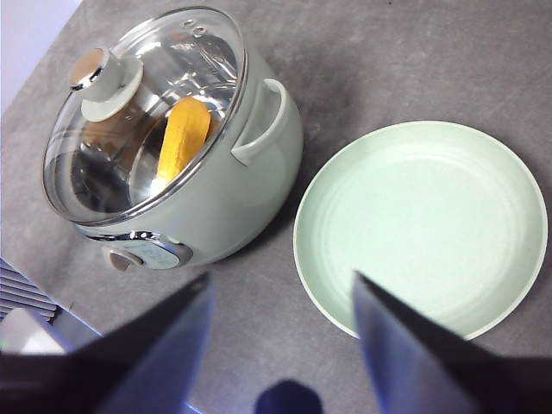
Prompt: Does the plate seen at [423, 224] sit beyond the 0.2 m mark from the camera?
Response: Yes

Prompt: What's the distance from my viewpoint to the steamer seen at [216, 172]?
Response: 0.316 m

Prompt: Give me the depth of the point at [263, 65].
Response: 0.355 m

